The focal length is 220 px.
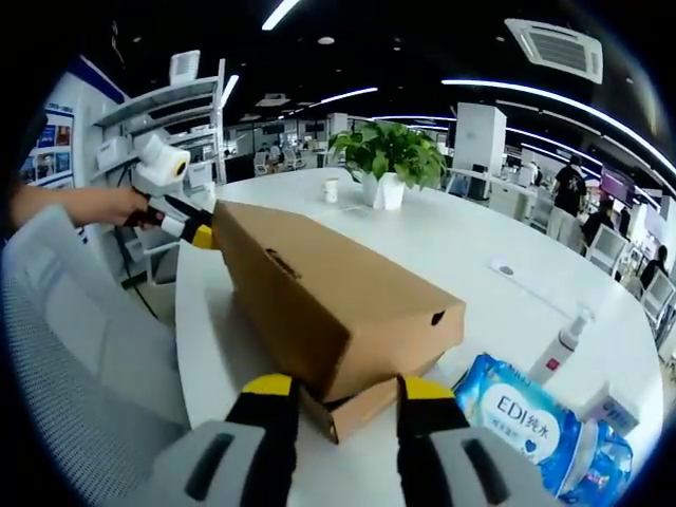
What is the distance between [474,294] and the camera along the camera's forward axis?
34.2cm

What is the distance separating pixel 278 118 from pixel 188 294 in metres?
6.972

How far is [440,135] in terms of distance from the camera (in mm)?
4924

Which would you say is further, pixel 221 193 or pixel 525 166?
pixel 525 166

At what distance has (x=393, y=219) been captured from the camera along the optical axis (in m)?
0.635

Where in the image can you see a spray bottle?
[558, 349]

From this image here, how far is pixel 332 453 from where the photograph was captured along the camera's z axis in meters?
0.148

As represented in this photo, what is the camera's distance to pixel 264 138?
5423 mm

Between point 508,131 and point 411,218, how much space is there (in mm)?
6398

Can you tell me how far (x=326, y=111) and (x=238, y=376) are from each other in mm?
7301

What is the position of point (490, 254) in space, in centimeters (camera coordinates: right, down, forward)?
(35.6, -4.4, 47.2)

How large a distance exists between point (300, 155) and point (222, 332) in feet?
20.166

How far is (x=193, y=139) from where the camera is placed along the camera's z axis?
1494mm

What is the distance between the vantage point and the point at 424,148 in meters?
0.580

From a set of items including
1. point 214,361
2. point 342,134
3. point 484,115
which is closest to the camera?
point 214,361

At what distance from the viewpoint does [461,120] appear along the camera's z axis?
383.2 centimetres

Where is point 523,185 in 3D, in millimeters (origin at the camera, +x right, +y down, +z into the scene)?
(3787, -1864, 3422)

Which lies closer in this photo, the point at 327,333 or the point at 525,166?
the point at 327,333
